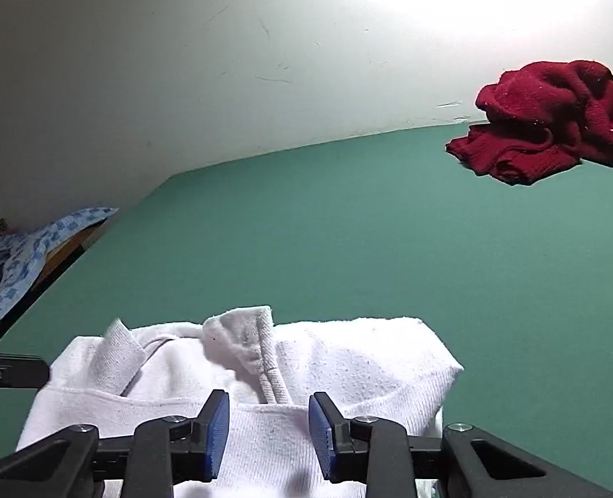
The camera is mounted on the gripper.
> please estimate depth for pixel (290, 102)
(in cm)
72.5 centimeters
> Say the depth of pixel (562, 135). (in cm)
44.1 centimeters
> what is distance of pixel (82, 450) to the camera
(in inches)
2.7 inches
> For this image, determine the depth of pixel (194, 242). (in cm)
49.9 centimeters
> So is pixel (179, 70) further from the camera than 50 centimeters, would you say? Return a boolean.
True
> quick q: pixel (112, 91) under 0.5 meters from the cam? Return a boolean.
False
